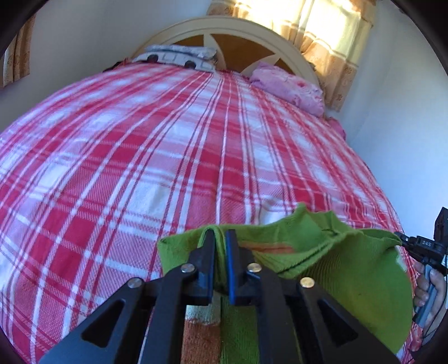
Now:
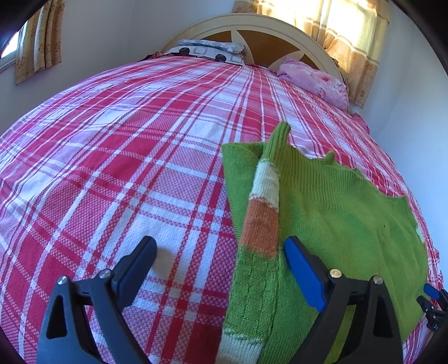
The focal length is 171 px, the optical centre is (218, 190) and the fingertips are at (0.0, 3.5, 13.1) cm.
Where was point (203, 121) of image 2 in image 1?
[146, 183]
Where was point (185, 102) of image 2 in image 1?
[129, 149]
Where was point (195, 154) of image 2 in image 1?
[134, 242]
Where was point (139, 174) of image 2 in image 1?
[82, 275]
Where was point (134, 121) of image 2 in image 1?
[73, 186]
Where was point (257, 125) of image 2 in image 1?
[213, 176]
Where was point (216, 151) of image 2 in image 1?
[158, 235]
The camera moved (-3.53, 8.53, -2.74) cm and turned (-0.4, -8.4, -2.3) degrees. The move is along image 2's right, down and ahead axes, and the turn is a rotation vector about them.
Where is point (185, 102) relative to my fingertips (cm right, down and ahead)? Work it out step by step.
Match in image 1: (129, 149)
Lens distortion: too large to triangulate
Depth ≈ 26.7 cm
Right of the camera ≈ -5.7 cm
Down from the camera ≈ -15.4 cm
Offset = (right, down, depth) - fingertips = (-5.7, -15.4, 26.7) - (0.0, 3.5, 13.1) = (-5.7, -18.9, 13.6) cm
Between the fingers? no
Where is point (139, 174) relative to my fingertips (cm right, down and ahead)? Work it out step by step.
Match in image 1: (82, 275)
Lens distortion: too large to triangulate
Depth ≈ 14.7 cm
Right of the camera ≈ -7.3 cm
Down from the camera ≈ -1.5 cm
Offset = (right, down, depth) - fingertips = (-7.3, -1.5, 14.7) - (0.0, 3.5, 13.1) = (-7.3, -5.0, 1.6) cm
Between the fingers? no
